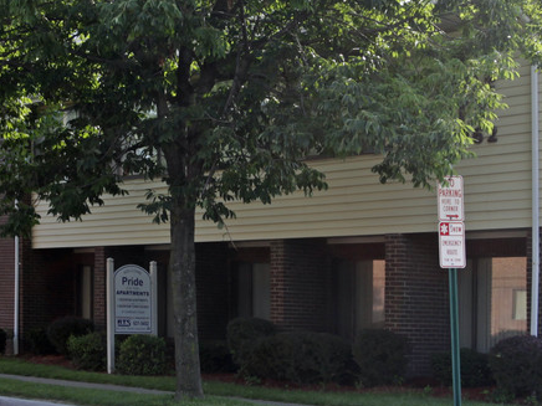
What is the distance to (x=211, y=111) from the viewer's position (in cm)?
1562

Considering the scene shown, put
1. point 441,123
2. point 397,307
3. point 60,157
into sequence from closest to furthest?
1. point 441,123
2. point 60,157
3. point 397,307

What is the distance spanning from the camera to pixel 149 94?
1599 centimetres

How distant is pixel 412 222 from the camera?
1954cm

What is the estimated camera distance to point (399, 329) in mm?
19468

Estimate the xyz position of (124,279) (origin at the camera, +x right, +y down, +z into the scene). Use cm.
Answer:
(-270, 142, 2179)

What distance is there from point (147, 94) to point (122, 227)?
33.2 ft

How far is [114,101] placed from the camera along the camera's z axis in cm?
1601

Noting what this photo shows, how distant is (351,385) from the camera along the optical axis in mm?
19550

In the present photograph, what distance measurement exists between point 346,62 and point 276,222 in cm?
716

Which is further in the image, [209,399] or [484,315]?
[484,315]

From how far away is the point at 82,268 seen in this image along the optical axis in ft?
96.5

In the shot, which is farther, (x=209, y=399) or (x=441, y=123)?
(x=209, y=399)

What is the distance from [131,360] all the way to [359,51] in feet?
28.4

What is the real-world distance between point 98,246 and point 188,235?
415 inches

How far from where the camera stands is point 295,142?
14.0 m

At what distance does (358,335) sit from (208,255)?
6.79 m

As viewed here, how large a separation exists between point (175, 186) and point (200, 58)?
1773 millimetres

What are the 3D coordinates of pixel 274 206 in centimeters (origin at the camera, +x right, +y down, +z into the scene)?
(6, 7, 2197)

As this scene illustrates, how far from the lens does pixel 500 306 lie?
21.0 m

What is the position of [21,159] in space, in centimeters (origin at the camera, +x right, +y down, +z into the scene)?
(-365, -64, 1713)

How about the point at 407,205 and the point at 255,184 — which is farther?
the point at 407,205

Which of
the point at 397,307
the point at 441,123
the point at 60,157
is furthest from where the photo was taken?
the point at 397,307
